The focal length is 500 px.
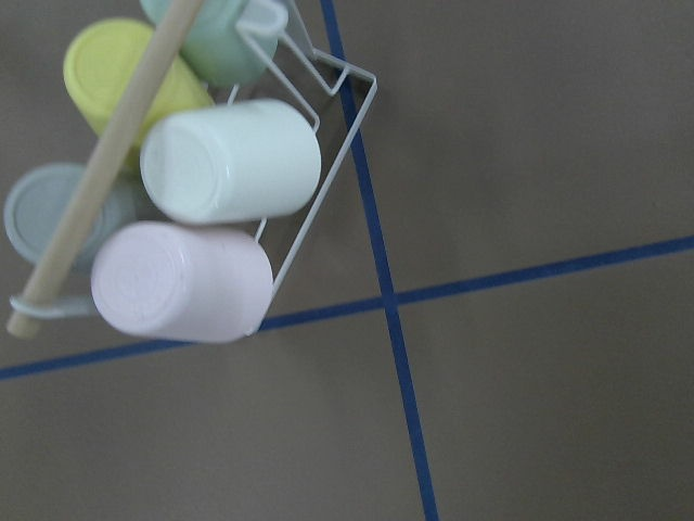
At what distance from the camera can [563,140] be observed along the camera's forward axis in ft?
1.209

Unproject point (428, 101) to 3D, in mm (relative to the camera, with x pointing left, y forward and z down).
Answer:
(-60, 371, -119)

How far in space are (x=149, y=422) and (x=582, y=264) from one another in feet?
1.143

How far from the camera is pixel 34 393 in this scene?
391 millimetres

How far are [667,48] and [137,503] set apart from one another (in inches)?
20.58

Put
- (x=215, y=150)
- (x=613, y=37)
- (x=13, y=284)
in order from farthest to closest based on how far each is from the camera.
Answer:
(x=13, y=284)
(x=613, y=37)
(x=215, y=150)

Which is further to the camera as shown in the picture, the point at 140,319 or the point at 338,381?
the point at 338,381

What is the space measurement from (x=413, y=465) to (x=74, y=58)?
0.338m

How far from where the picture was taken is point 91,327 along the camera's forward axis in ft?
1.271

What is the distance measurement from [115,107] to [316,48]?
194 millimetres

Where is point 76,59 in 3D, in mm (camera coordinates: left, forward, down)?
(122, 226, -92)

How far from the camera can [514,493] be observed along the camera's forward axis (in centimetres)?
38.0

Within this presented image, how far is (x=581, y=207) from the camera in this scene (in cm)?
37.0

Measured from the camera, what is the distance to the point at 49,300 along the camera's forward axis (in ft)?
0.750

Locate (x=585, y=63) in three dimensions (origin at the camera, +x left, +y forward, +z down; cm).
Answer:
(-17.3, 36.6, -14.5)

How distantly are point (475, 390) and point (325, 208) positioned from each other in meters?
0.176

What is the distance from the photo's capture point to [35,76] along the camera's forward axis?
381 millimetres

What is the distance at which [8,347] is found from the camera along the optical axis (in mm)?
390

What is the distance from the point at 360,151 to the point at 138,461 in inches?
11.51

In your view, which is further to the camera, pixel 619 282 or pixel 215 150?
pixel 619 282

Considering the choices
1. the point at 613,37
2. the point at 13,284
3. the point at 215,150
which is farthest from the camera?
the point at 13,284

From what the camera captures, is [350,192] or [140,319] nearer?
[140,319]

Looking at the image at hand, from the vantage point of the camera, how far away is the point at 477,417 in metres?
0.379
